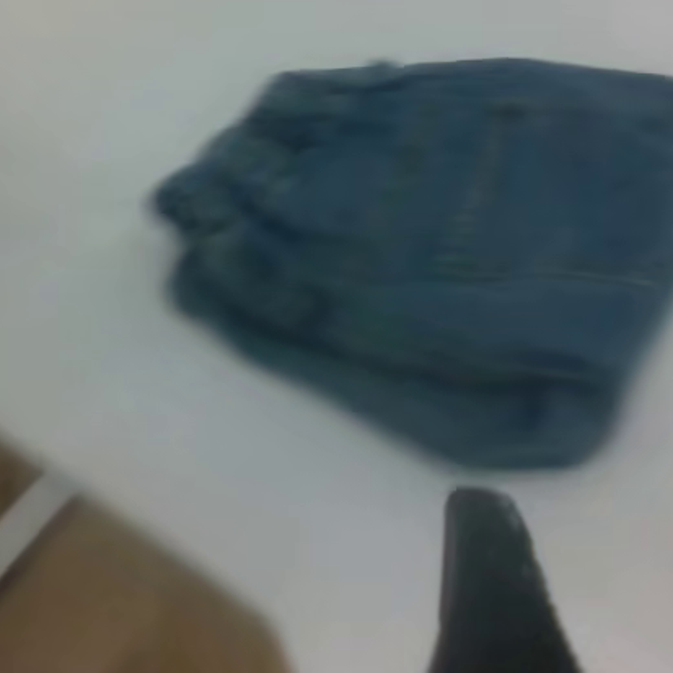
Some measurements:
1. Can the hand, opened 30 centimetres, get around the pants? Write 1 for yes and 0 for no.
1
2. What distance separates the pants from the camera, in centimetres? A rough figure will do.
roughly 51 centimetres
